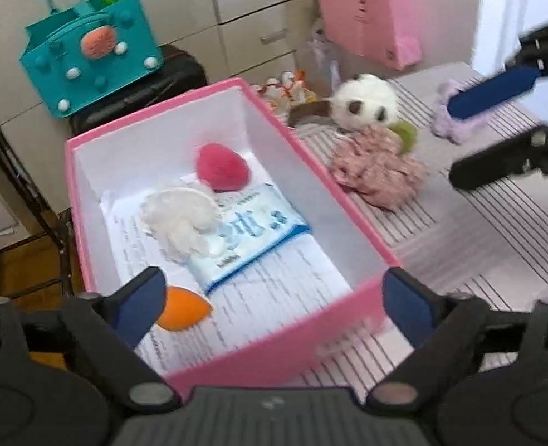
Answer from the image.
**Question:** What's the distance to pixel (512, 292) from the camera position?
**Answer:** About 36 cm from the camera.

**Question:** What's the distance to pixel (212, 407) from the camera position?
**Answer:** About 6 cm from the camera.

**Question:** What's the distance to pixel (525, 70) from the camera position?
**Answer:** About 18 cm from the camera.

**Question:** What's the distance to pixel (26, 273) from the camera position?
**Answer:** About 122 cm from the camera.

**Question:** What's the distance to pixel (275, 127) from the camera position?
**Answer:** About 39 cm from the camera.

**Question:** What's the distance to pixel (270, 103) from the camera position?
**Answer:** About 130 cm from the camera.

